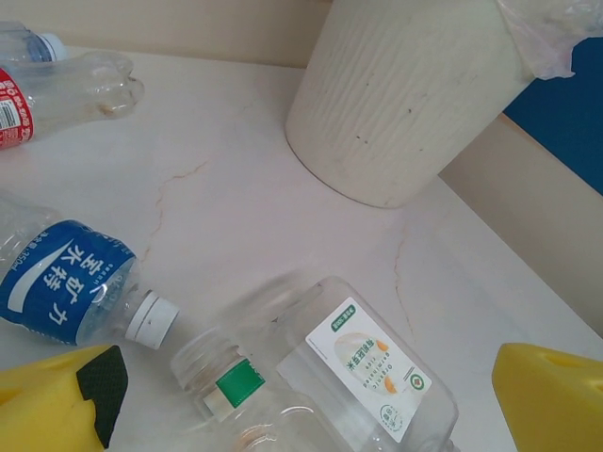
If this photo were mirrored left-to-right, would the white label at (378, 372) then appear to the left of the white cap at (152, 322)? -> Yes.
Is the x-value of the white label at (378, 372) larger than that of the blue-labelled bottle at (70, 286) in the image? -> Yes.
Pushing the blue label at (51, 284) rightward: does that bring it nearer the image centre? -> Yes.
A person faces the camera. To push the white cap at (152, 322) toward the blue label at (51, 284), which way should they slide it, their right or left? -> Right.
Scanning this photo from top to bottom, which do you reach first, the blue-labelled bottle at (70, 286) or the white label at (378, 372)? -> The blue-labelled bottle.
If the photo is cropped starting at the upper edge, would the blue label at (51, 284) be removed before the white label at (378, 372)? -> Yes.
